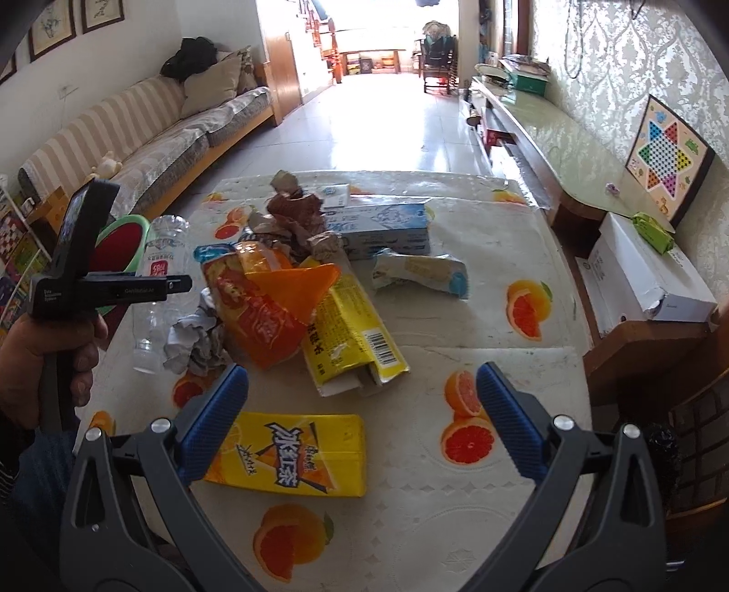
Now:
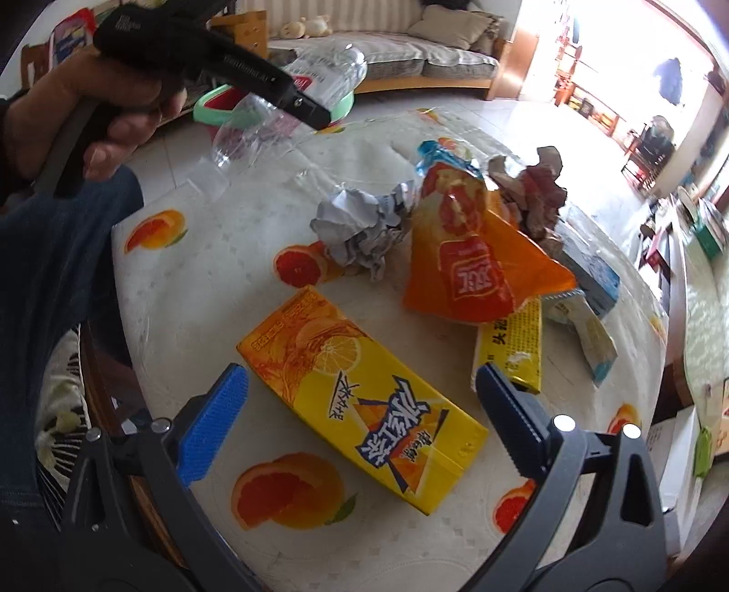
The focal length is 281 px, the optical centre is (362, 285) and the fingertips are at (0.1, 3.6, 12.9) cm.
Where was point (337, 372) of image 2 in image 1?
[234, 446]
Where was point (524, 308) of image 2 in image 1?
[321, 313]
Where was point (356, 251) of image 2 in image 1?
[205, 361]
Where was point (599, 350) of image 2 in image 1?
[438, 275]
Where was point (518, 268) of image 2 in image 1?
[289, 295]
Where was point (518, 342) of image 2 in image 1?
[333, 340]
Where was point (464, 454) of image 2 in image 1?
[348, 441]
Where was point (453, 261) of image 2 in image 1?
[251, 325]
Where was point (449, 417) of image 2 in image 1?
[317, 426]
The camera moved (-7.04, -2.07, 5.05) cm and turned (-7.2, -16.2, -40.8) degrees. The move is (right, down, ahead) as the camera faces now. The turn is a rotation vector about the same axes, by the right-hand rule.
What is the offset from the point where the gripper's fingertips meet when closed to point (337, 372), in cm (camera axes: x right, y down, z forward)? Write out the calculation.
Match in image 1: (234, 446)
Lens distortion: too large to triangulate
Depth by eye ≈ 13.1 cm
Right of the camera = (x - centre x) · depth / focal length = (337 - 362) · 13.1 / 281 = -1.2 cm
Down from the camera = (y - centre y) · depth / focal length = (372 - 285) · 13.1 / 281 = 4.1 cm
Offset = (right, down, depth) - fingertips = (-1.2, 4.1, 13.1) - (0.1, 3.6, 12.9) = (-1.3, 0.5, 0.2) cm
Between the fingers? yes
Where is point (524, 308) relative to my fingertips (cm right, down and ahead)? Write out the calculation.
Match in image 1: (321, 313)
Lens distortion: too large to triangulate
Depth by eye ≈ 15.1 cm
Right of the camera ≈ 9.9 cm
Down from the camera ≈ 1.4 cm
Offset = (right, down, depth) - fingertips = (9.9, 1.4, 15.1) - (0.1, 3.6, 12.9) = (9.8, -2.2, 2.2) cm
Between the fingers? no
